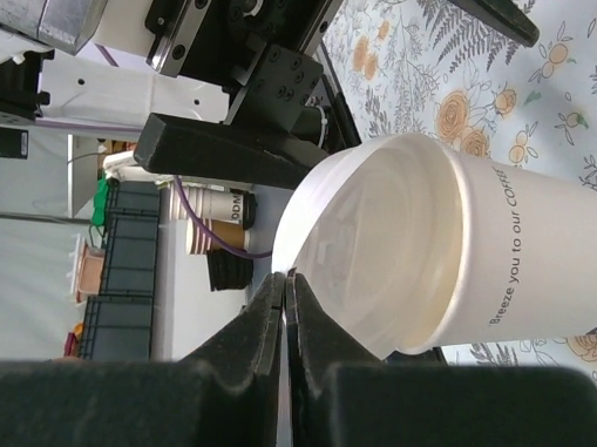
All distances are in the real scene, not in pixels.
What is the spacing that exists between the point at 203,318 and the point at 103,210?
1070 millimetres

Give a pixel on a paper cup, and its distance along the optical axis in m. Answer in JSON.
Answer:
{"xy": [372, 246], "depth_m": 0.155}

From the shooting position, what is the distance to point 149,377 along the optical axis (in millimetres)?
33

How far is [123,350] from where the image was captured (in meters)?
2.33

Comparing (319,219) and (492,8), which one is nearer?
(319,219)

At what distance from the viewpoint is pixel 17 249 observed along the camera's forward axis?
2.88m

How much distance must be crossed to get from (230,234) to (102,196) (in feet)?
7.72

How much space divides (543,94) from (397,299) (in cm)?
19.0

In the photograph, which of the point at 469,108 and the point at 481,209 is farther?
the point at 469,108

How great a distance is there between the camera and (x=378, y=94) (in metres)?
0.48

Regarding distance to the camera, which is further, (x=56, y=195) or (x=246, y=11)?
(x=56, y=195)

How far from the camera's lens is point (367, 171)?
151 millimetres

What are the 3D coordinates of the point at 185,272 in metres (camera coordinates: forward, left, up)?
(2.736, 0.672, -0.293)

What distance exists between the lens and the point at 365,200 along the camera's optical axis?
6.00 inches

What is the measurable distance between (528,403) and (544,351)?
264 millimetres

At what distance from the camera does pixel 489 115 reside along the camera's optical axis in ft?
1.05

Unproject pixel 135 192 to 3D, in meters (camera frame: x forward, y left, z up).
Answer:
(3.045, 1.086, 0.203)

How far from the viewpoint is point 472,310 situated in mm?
155
